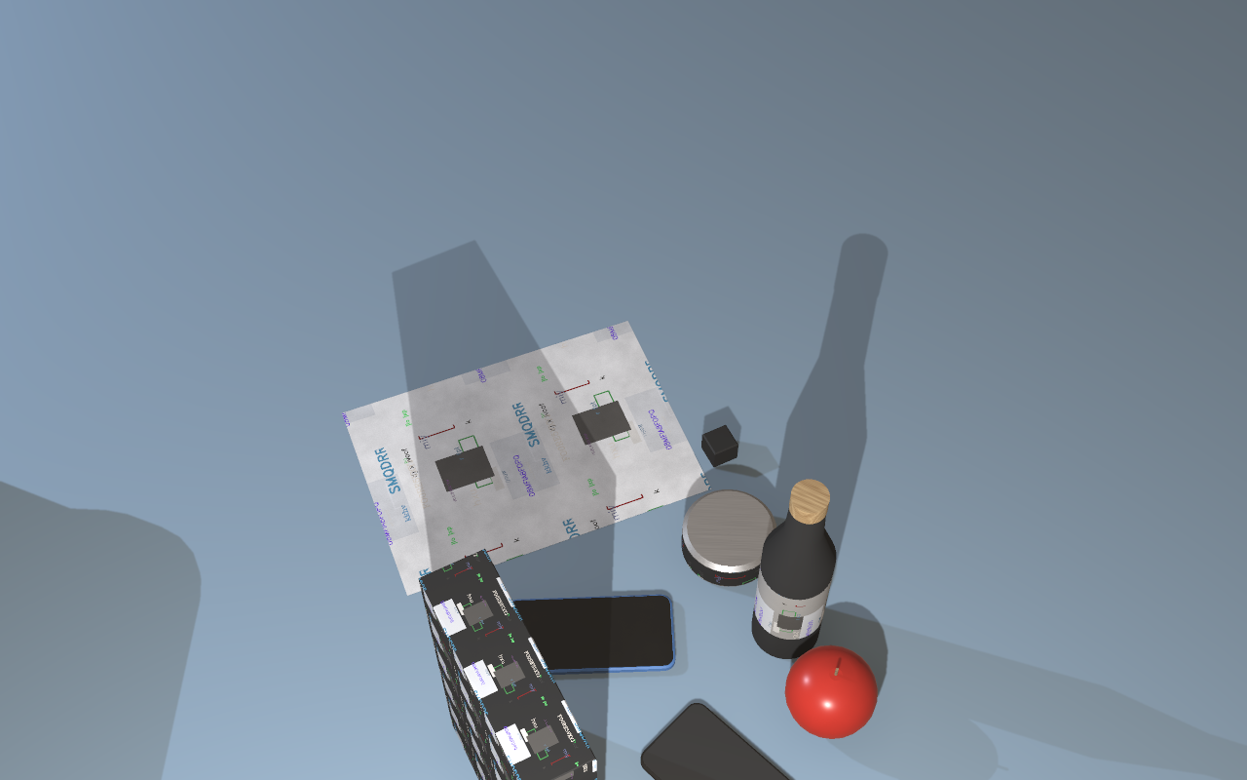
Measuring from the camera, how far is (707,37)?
1.822 meters

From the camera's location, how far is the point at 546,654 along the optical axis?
1385mm

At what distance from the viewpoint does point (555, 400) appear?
60.76 inches

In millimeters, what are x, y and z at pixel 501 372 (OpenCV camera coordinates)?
(-120, -17, 1561)

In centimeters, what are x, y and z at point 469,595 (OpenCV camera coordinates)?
(-10.9, 14.5, 112.4)

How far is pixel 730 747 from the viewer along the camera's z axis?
1.338 metres

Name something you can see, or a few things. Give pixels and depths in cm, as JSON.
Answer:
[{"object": "block", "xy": [719, 446], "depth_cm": 148.5}, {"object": "phone", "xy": [602, 633], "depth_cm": 139.7}]

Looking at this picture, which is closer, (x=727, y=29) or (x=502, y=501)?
(x=502, y=501)

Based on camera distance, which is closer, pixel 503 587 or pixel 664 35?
pixel 503 587

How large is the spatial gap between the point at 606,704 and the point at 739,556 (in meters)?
0.175

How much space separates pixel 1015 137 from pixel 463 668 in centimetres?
95.7

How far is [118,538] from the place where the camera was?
4.787 ft

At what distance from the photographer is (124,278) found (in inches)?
64.08

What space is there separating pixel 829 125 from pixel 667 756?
29.46 inches

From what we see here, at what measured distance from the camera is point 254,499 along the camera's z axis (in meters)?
1.482

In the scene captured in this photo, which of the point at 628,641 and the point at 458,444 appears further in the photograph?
the point at 458,444

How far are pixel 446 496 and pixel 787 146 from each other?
1.823 feet

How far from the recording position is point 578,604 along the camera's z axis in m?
1.412
